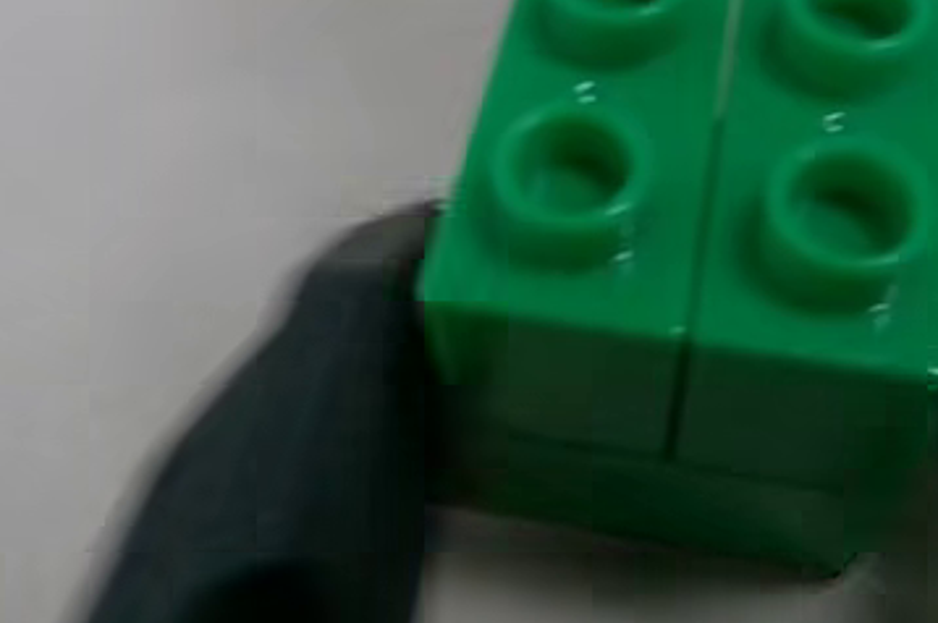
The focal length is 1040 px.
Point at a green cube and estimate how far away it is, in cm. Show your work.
Pixel: (559, 273)
Opposite edges: (466, 168), (707, 202)
Span in pixels = sqrt((707 - 466)^2 + (202 - 168)^2) = 243 px
Real span: about 1.7 cm
Depth = focal length * real span / span in pixels = 1040 * 1.7 / 243 = 7.3 cm
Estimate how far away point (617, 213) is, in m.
0.068
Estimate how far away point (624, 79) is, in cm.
7.8
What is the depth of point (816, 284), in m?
0.068
